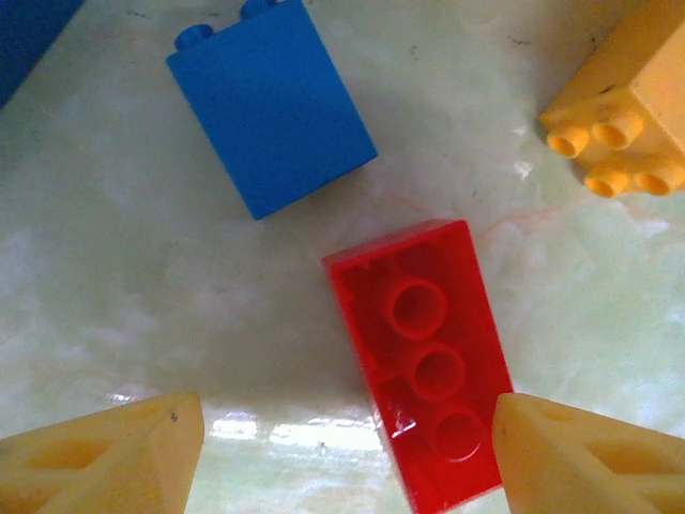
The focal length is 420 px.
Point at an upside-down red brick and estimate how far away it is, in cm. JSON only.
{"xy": [423, 359], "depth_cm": 9.7}
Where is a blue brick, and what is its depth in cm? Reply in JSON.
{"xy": [273, 107], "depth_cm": 9.0}
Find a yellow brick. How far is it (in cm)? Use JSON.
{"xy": [621, 102], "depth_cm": 9.0}
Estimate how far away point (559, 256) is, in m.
0.121
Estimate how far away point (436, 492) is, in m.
0.097
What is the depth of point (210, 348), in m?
0.108
